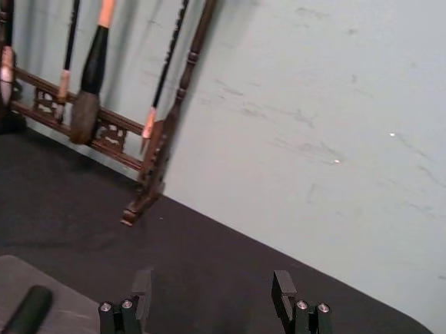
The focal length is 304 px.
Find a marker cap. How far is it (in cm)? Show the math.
Pixel: (19, 326)
Endpoints: (16, 309), (41, 324)
Size in the image = √((41 - 16)² + (324 - 309)²) = 29 px
Physical size ≈ 2.0 cm
Distance = focal length · physical size / size in the image = 304 · 2.0 / 29 = 21.0 cm
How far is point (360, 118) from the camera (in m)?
0.34
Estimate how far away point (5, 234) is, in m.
0.29
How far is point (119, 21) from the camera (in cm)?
38.9
